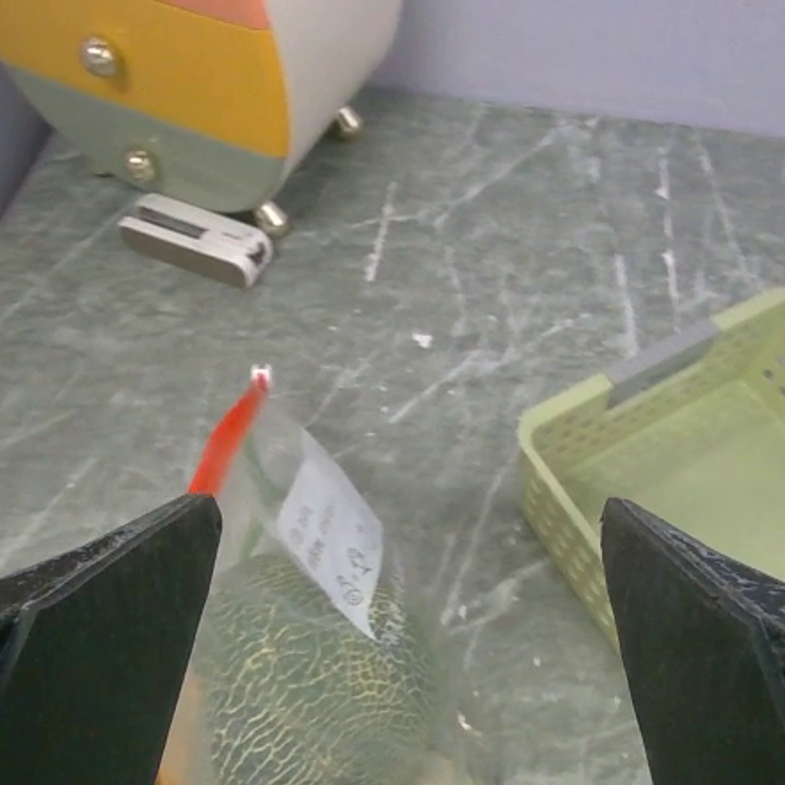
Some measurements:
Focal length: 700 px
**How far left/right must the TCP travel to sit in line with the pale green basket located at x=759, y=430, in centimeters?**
Right 21.1 cm

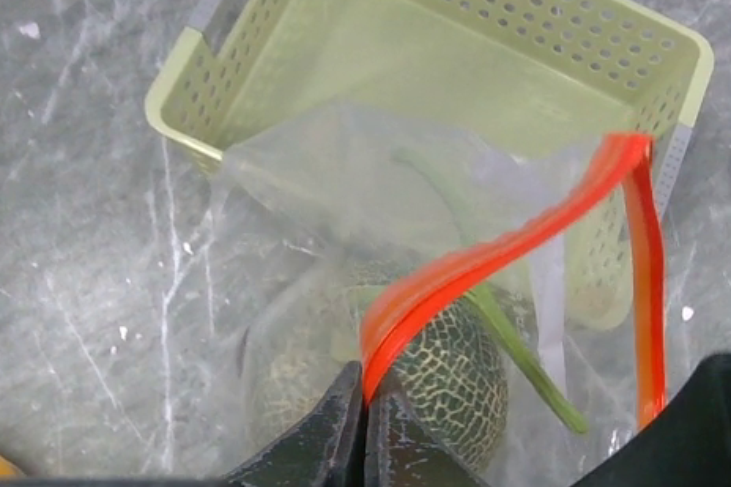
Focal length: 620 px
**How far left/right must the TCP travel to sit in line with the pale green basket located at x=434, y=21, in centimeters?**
Right 2.0 cm

